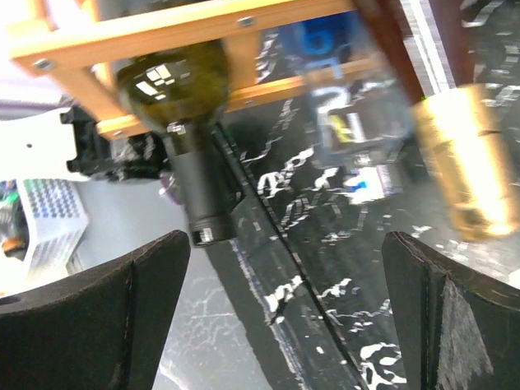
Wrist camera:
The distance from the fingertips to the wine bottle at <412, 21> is 103 mm.
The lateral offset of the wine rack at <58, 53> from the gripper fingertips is 111 mm to the left.
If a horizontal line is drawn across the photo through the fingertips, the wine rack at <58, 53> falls above it.
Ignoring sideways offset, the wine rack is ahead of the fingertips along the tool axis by 83 mm.
